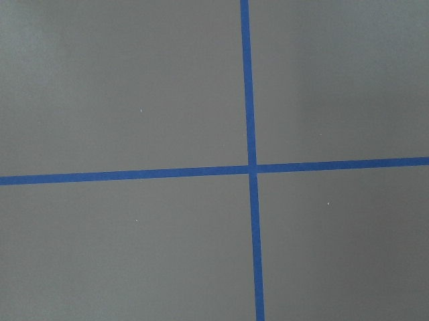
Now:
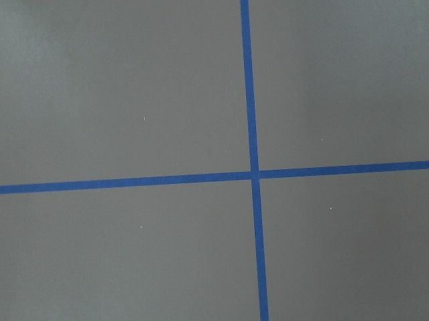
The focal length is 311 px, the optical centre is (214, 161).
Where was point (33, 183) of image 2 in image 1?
[25, 175]
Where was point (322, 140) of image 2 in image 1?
[320, 135]
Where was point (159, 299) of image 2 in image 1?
[154, 294]
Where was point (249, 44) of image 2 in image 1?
[248, 37]
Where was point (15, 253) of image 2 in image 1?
[6, 247]
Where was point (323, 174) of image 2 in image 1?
[321, 169]
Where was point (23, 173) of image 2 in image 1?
[16, 165]
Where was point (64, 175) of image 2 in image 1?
[58, 167]
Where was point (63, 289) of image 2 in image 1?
[56, 284]
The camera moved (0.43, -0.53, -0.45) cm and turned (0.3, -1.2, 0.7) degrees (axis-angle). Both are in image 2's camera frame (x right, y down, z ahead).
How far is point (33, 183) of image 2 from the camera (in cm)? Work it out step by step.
In image 1: (25, 175)
Lens distortion: small
Corrected for the turn = (25, 175) rotated by (-0.3, 1.2, -0.7) degrees = (34, 179)
Disparity in y = 179 - 183 = -4 px, too small to triangulate
Depth by eye ≈ 37.3 cm
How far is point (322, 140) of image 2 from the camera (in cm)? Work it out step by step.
In image 1: (320, 135)
Lens distortion: small
Corrected for the turn = (320, 135) rotated by (-0.3, 1.2, -0.7) degrees = (327, 135)
Disparity in x = 327 - 322 = 5 px, too small to triangulate
Depth by eye ≈ 38.0 cm
